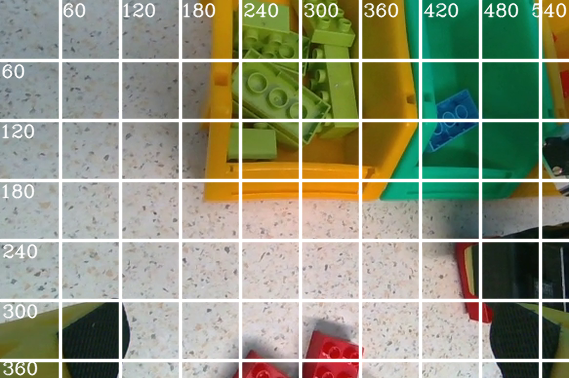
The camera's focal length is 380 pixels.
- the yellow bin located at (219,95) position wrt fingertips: left by 4.5cm, then up by 2.6cm, then forward by 11.7cm
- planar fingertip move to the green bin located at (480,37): right by 14.4cm, then up by 3.7cm
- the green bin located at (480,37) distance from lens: 32.2cm
